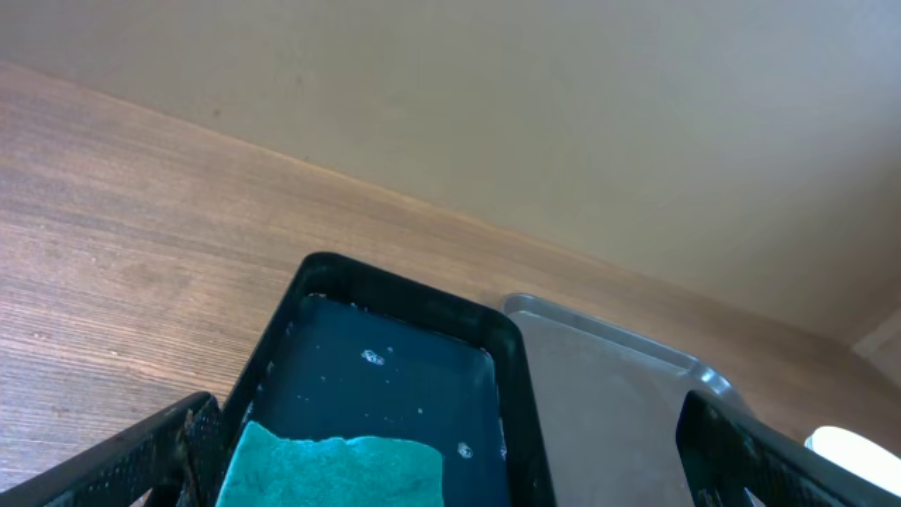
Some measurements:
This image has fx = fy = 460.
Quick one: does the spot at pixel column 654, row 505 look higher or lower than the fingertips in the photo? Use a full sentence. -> In the photo, the spot at pixel column 654, row 505 appears lower than the fingertips.
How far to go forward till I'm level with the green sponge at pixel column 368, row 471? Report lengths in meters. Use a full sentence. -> The green sponge at pixel column 368, row 471 lies ahead of the gripper tips, along the gripper axis, by 0.090 meters.
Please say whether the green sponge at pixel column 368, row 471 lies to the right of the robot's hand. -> no
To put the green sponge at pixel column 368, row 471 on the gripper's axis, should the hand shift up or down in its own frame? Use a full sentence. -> In the gripper's own frame, pointing straight at the green sponge at pixel column 368, row 471 requires the gripper to move down.
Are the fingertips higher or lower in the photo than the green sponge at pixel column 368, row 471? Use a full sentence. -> The fingertips are higher in the photo.
